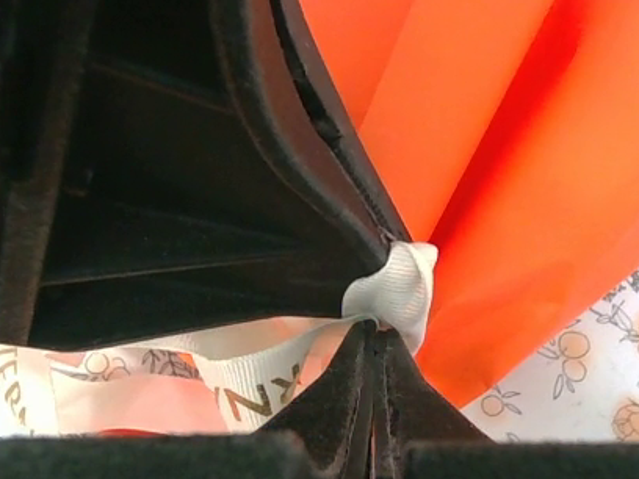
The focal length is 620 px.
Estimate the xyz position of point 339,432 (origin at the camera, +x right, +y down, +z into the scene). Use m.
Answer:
(0.003, 0.026, 0.082)

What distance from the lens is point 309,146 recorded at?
0.302 feet

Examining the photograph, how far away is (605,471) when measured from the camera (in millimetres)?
32

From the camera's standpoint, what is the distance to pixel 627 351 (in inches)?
9.28

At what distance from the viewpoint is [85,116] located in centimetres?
8.4

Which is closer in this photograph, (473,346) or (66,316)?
(66,316)

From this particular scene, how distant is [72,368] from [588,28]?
207 mm

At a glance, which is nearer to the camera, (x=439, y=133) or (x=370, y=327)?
(x=370, y=327)

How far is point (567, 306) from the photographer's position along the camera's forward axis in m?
0.181

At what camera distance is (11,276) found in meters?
0.089

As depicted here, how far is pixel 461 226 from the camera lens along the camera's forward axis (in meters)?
0.187

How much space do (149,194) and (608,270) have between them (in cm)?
14.4

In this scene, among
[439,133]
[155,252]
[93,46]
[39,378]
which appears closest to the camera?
[93,46]

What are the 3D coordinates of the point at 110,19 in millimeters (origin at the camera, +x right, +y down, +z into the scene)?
(-22, -24, 70)

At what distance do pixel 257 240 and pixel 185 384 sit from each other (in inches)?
4.96

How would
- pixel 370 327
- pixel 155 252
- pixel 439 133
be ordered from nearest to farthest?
pixel 155 252 < pixel 370 327 < pixel 439 133

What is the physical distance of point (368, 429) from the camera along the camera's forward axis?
0.086 metres

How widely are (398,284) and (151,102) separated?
0.065 metres

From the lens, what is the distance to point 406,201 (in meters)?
0.166

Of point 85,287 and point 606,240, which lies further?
point 606,240

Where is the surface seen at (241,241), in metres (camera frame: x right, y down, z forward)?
(-0.013, 0.001, 0.109)

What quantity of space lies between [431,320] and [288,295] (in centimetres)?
6.4

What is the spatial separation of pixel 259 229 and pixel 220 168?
18mm
